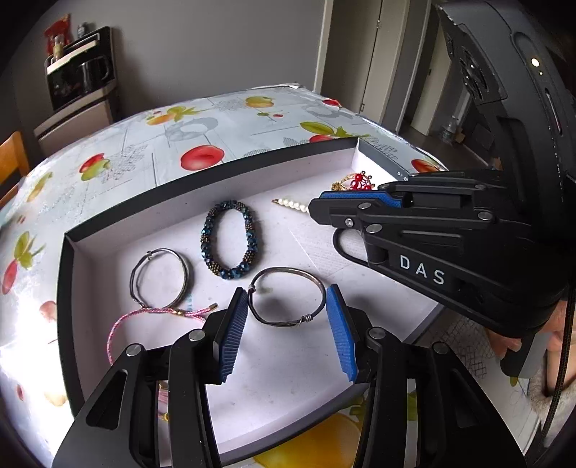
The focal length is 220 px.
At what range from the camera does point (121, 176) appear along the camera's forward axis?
0.698 feet

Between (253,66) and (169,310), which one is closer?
(169,310)

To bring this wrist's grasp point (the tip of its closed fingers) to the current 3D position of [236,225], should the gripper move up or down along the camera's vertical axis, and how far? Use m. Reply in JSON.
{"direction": "up", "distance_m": 0.045}

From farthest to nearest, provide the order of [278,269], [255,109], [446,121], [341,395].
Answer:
[446,121], [255,109], [278,269], [341,395]

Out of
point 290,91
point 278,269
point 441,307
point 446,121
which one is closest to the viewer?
point 441,307

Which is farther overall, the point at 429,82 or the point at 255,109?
the point at 429,82

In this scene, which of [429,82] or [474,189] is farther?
[429,82]

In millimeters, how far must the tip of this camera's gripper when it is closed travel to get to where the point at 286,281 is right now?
15

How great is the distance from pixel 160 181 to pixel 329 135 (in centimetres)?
23.8

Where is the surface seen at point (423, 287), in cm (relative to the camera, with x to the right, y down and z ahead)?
(4.6, 1.7, 6.4)

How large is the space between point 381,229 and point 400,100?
99.50 inches

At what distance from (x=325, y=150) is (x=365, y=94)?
231.6 cm

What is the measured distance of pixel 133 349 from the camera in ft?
0.202

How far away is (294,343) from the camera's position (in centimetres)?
11.9

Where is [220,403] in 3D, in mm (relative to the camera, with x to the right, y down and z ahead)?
(-37, 90, 92)

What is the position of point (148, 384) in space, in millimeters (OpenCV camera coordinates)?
(-50, 53, 55)

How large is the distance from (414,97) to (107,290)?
343.2 cm

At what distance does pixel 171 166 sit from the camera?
0.226 m

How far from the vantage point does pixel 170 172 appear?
0.714ft

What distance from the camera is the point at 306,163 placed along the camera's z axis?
0.202 metres

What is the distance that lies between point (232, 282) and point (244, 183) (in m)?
0.085

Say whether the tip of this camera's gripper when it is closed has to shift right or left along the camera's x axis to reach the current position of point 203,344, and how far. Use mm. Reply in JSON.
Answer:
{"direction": "left", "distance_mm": 32}

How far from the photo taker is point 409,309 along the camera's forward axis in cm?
13.6

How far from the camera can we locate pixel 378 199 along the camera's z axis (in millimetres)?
115

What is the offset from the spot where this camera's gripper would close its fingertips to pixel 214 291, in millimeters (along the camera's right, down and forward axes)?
(-48, 0, 4)

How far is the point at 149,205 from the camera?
142 mm

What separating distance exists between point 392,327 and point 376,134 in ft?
1.042
